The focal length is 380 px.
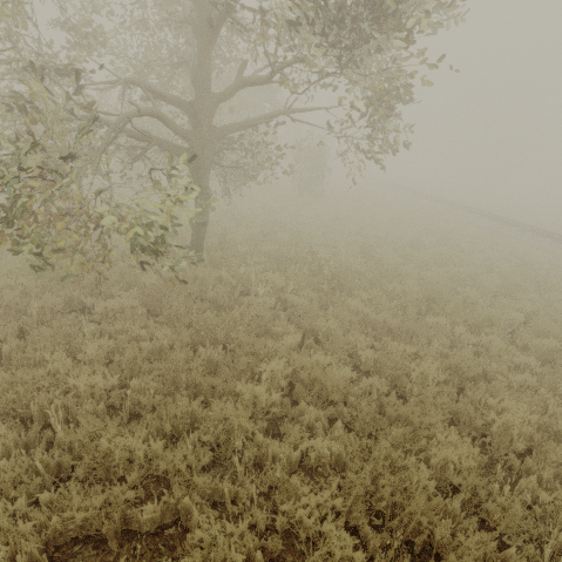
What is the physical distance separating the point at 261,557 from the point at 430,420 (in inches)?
123

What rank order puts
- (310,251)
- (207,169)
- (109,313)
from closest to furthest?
(109,313)
(207,169)
(310,251)

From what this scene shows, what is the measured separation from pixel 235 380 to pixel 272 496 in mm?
1855

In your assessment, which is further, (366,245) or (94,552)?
(366,245)

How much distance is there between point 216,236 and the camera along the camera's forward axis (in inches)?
505

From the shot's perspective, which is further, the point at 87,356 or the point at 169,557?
the point at 87,356

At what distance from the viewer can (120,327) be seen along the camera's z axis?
6380 millimetres

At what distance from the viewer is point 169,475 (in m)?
3.73

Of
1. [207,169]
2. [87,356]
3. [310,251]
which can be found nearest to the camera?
[87,356]

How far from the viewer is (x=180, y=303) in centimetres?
691

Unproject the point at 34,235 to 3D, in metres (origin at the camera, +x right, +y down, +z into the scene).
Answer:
(-3.18, -0.59, 4.89)

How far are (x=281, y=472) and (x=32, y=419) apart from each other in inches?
125

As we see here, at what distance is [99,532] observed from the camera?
3.44m

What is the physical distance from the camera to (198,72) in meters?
8.59

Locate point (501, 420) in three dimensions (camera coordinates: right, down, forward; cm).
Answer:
(301, 190, 506)

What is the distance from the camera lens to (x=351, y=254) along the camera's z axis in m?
12.8

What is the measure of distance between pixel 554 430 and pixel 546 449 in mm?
930

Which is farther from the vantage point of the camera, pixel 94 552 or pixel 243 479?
pixel 243 479

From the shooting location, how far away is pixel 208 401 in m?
5.31

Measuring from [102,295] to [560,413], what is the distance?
8465mm

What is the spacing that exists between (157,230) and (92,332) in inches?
92.9

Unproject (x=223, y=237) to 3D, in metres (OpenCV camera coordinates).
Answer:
(-1.81, -1.36, 11.89)
